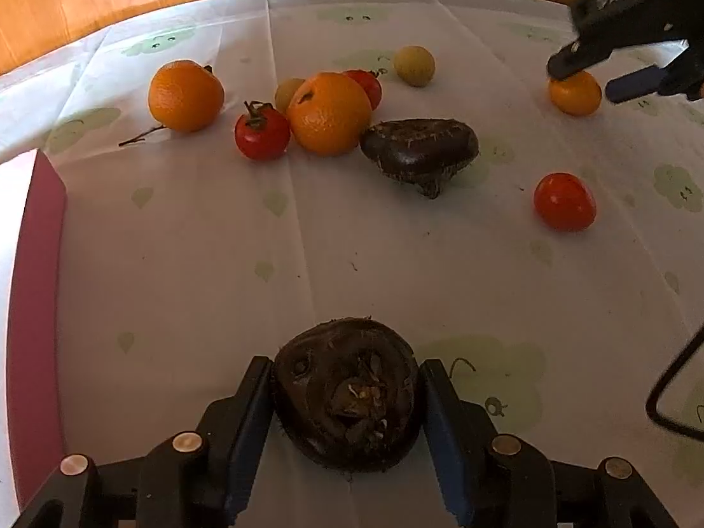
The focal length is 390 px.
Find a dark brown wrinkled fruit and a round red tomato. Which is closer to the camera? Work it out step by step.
Dark brown wrinkled fruit: pixel (346, 386), depth: about 9.9 cm
Round red tomato: pixel (565, 203), depth: about 15.3 cm
Comparison: 9.9 < 15.3
Closer: dark brown wrinkled fruit
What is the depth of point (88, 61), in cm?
25.4
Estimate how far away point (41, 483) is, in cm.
7.7
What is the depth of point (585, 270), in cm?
15.2
